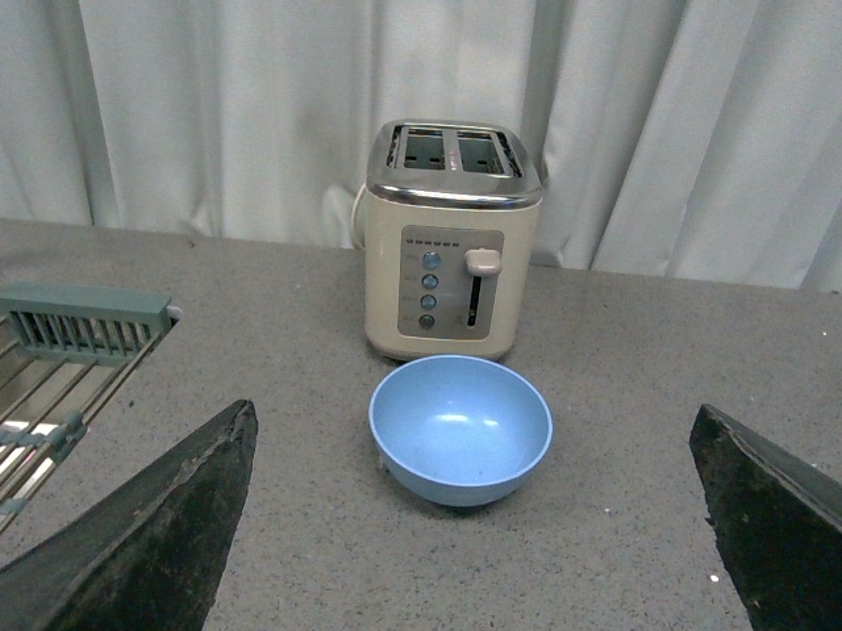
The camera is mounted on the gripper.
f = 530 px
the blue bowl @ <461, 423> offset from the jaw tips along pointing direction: 26.6 centimeters
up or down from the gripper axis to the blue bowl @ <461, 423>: down
